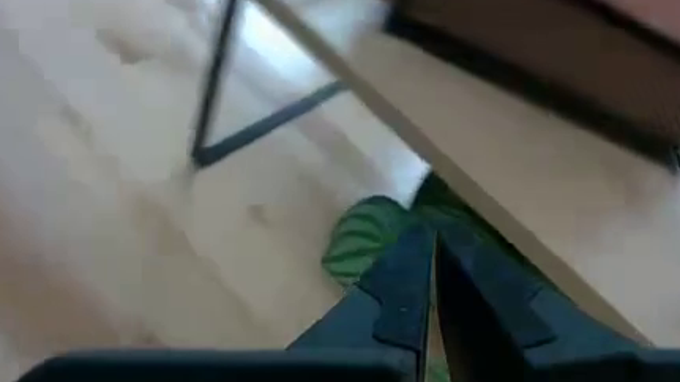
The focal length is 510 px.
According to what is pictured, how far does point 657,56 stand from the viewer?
0.628ft

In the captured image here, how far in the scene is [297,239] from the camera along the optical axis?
324mm

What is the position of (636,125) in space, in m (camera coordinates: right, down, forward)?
(0.139, -0.030, 0.224)

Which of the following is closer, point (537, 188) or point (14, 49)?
point (537, 188)

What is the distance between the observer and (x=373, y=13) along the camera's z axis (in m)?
0.228

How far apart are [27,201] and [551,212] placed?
0.263 meters

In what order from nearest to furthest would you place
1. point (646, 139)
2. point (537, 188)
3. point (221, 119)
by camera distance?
point (537, 188)
point (646, 139)
point (221, 119)

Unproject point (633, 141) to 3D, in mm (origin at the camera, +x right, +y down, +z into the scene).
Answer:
(141, -24, 232)

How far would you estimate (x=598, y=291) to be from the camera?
0.180 m

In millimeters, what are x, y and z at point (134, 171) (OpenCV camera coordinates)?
(-120, -12, 316)

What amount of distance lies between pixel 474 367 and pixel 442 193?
184 millimetres

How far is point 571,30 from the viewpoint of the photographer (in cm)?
19.6

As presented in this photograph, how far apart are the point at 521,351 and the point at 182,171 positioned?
0.294m

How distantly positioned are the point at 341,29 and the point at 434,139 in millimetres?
63

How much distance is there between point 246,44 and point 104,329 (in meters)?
0.230

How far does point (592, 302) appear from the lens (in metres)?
0.182

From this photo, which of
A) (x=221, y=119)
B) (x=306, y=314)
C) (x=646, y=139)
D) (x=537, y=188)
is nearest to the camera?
(x=537, y=188)

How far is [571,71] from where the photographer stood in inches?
8.34

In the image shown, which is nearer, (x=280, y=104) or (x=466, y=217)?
(x=466, y=217)

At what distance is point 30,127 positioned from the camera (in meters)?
0.311

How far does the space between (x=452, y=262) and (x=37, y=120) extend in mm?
305

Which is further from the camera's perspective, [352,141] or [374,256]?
[352,141]

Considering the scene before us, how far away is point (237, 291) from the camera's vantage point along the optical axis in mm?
295
